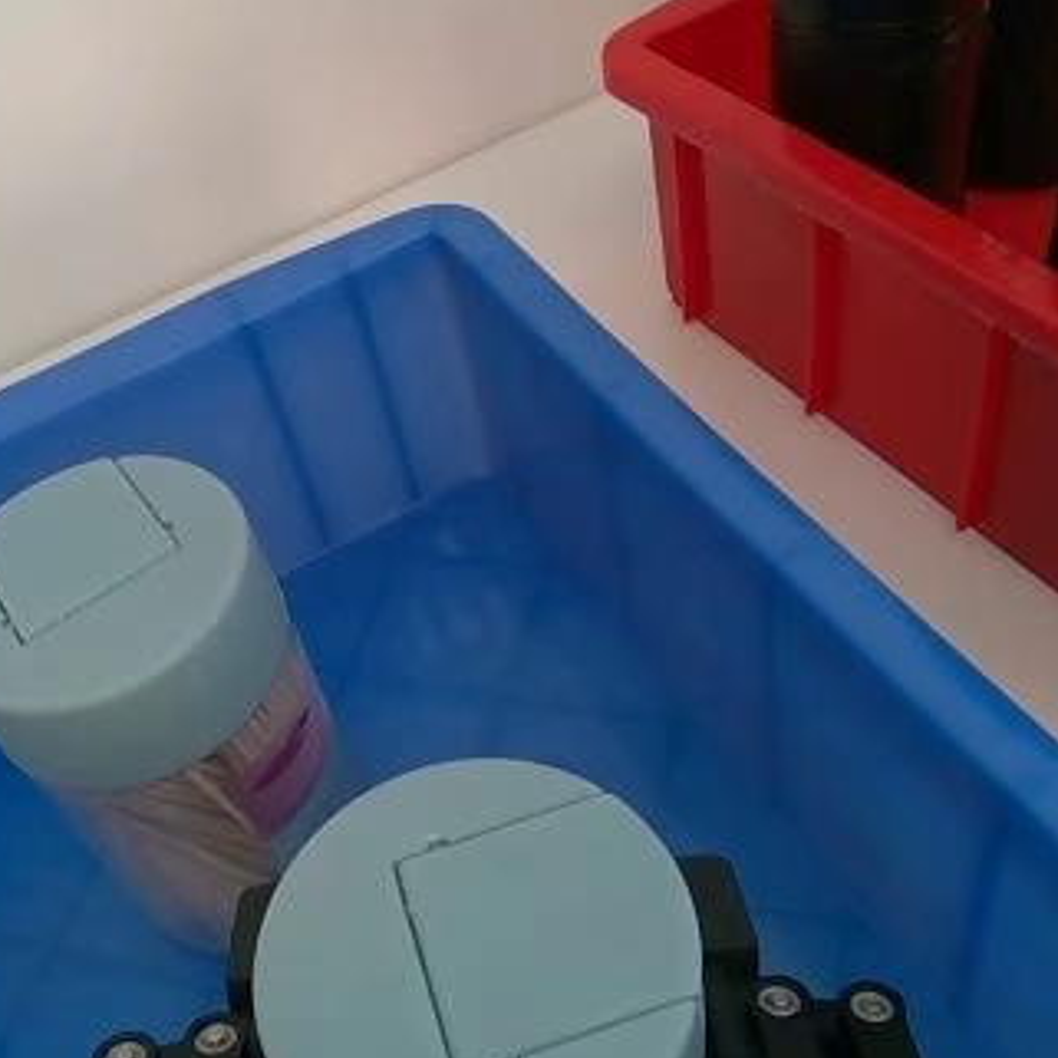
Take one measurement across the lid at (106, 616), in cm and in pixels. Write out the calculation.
Physical span ≈ 4.9 cm
Endpoints: (39, 483), (181, 766)
Span in pixels = √((181 − 39)² + (766 − 483)²) = 317 px
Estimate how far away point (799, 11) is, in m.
0.25
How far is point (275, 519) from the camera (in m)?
0.28
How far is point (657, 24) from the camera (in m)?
0.29
